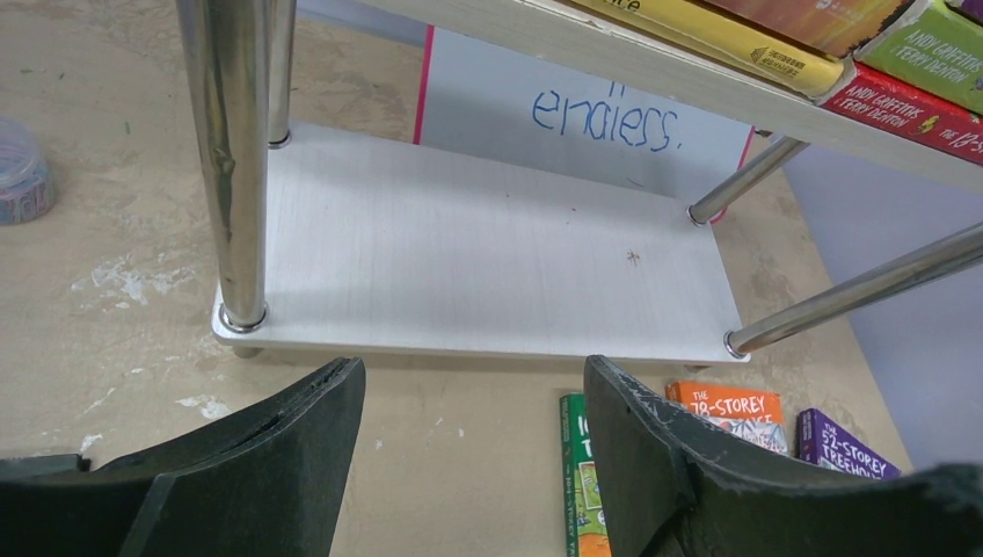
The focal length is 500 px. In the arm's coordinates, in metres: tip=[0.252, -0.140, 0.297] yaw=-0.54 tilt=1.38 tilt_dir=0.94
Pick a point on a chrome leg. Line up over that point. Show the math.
Chrome leg: at (951, 254)
Where the gripper would land: (341, 491)
Gap right in the picture ≈ 0.355 m
Gap up in the picture ≈ 0.136 m
Picture right, in the arm's axes = (cos(yaw), sin(yaw)) = (cos(-0.54), sin(-0.54)) = (0.858, -0.514)
Picture up, in the arm's axes = (-sin(yaw), cos(yaw)) = (0.514, 0.858)
Move = gap right × picture right + gap up × picture up = 0.355 × (0.858, -0.514) + 0.136 × (0.514, 0.858) = (0.374, -0.066) m
Goal = tip + move = (0.252, -0.140) + (0.374, -0.066) = (0.626, -0.206) m
Length of the move = √(0.374² + (-0.066)²) = 0.380 m
Lined up already (within 0.02 m)? 0.380 ≥ 0.02, so no
